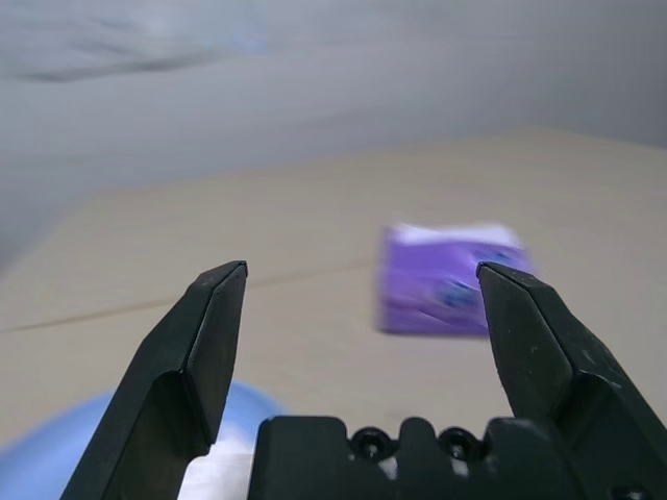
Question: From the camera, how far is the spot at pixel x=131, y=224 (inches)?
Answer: About 28.5 in.

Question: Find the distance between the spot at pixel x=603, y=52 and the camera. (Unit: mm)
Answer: About 1357 mm.

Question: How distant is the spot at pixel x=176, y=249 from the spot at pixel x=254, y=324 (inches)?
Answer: About 10.3 in.

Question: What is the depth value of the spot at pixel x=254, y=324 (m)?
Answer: About 0.390 m.

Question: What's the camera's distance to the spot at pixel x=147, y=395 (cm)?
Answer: About 7.1 cm.

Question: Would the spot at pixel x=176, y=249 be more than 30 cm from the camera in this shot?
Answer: Yes.

